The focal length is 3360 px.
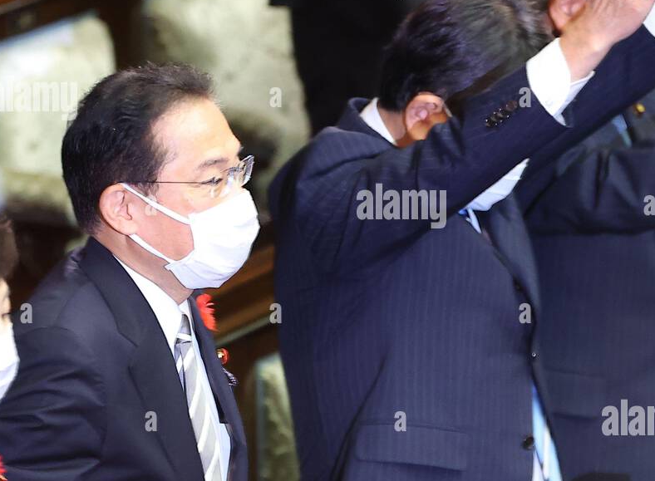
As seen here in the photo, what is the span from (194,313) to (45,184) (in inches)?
87.9

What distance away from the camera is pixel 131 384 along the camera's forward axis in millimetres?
3779

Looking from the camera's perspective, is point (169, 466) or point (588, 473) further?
point (588, 473)

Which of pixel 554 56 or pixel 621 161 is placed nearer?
pixel 554 56

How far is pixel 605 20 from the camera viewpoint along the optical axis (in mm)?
4119

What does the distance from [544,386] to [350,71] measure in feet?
5.36

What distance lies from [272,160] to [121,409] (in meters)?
3.43

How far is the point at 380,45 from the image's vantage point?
20.1ft

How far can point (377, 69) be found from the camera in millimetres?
6125

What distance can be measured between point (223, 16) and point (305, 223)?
3470mm

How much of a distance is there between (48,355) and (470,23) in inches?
38.9

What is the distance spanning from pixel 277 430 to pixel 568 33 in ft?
8.24

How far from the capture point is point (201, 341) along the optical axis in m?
4.16

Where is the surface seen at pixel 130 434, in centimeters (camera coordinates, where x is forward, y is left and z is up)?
(375, 22, -22)

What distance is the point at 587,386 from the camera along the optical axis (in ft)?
16.7

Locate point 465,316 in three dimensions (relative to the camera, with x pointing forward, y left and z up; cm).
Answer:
(439, -18, -10)

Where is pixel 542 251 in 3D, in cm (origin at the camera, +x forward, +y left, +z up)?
(519, -33, -2)

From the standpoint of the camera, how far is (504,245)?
180 inches

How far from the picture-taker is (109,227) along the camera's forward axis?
3.92 metres

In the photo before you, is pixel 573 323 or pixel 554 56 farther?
pixel 573 323

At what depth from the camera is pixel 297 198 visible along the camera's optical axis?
4.34m
